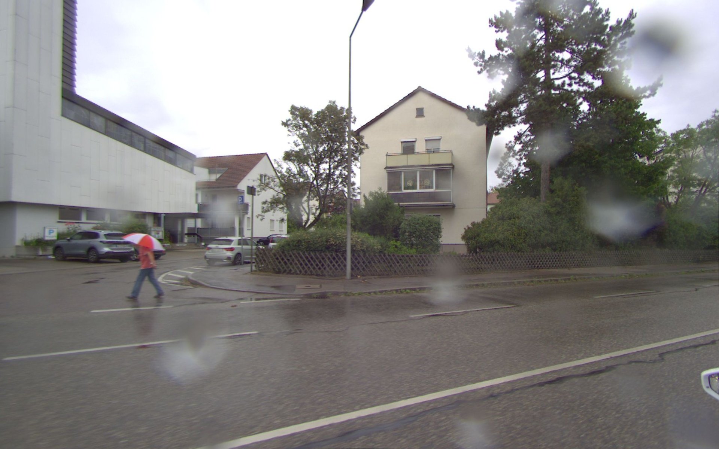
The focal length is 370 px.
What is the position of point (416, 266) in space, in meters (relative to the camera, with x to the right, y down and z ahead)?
(2.07, 1.46, 14.09)

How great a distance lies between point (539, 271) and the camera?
15774 millimetres

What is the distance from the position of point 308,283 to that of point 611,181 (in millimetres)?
16299

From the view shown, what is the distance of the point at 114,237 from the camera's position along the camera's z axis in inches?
750

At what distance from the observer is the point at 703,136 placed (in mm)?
21243

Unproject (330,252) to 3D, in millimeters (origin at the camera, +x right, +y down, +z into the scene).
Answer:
(-1099, 835, 12893)

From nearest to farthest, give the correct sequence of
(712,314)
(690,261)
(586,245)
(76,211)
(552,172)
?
(712,314), (586,245), (552,172), (690,261), (76,211)

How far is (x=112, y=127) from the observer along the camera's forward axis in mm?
26709

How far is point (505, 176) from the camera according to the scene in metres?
21.9

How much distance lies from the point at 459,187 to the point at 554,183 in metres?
8.70

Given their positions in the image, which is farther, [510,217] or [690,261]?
[690,261]

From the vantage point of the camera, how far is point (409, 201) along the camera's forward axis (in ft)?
84.4

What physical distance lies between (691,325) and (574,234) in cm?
1271

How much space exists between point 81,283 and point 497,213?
16302mm

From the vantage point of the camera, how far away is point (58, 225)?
2326 centimetres

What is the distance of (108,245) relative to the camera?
18786 mm

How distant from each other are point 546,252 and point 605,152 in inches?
258

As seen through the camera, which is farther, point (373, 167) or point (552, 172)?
point (373, 167)

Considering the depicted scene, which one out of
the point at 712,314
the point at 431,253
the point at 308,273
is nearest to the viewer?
the point at 712,314

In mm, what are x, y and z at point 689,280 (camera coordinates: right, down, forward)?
(11865, 1836, 13352)

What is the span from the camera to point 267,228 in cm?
4889

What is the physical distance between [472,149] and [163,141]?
978 inches

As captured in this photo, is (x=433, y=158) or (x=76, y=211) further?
(x=76, y=211)
